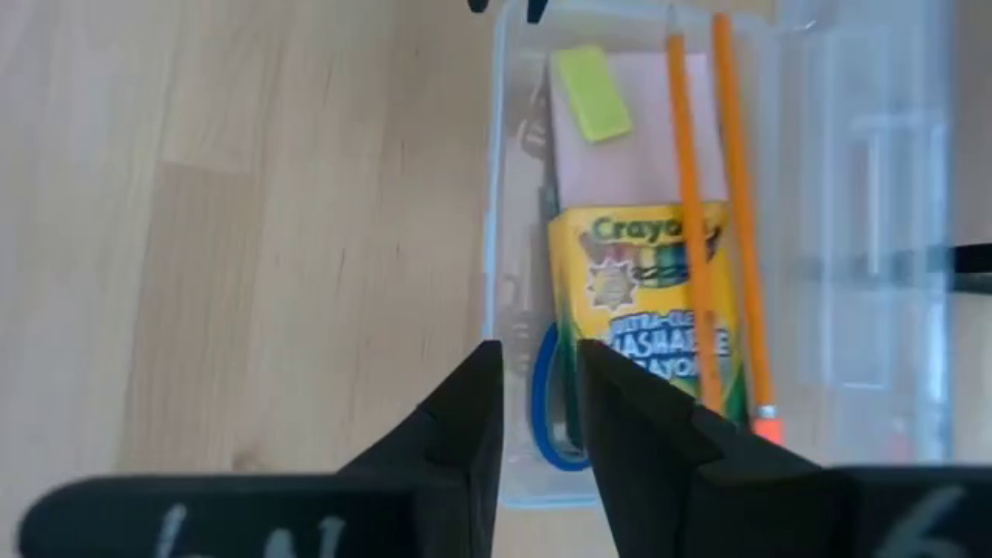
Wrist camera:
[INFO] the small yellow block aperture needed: 2.3 cm
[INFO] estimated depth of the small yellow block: 23.3 cm
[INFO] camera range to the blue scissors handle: 22.6 cm
